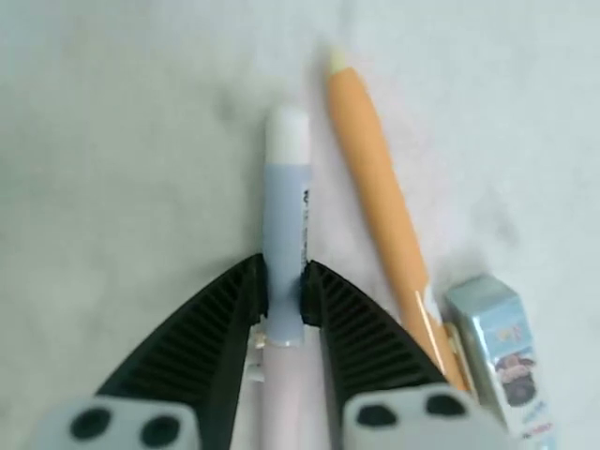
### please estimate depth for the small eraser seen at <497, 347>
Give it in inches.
around 4.6in

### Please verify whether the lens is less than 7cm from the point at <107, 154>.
no

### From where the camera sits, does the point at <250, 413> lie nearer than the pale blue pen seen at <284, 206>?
no

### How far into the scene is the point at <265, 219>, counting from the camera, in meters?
around 0.118m

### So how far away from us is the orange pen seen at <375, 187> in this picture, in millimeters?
around 114mm

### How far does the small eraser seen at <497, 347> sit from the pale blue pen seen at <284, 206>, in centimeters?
around 7.0cm

